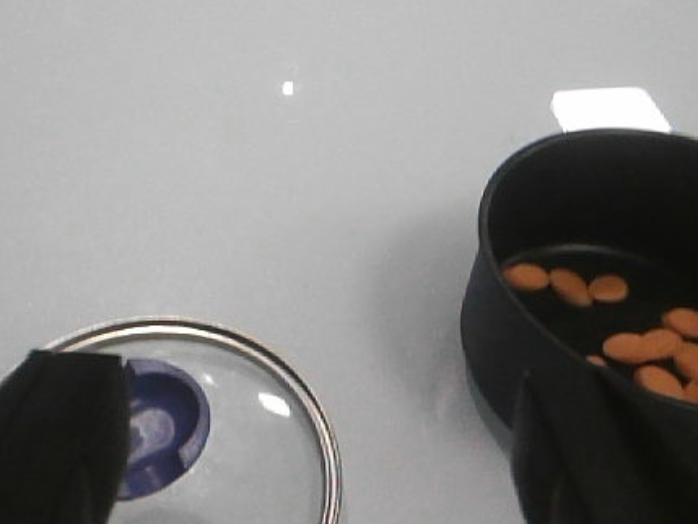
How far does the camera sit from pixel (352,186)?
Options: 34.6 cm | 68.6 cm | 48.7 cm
48.7 cm
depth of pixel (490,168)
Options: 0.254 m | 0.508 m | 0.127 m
0.508 m
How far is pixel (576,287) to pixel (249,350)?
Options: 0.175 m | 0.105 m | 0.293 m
0.175 m
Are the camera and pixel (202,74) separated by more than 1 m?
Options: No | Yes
No
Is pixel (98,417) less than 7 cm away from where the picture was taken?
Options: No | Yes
No
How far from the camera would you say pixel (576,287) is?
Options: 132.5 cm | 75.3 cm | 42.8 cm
42.8 cm
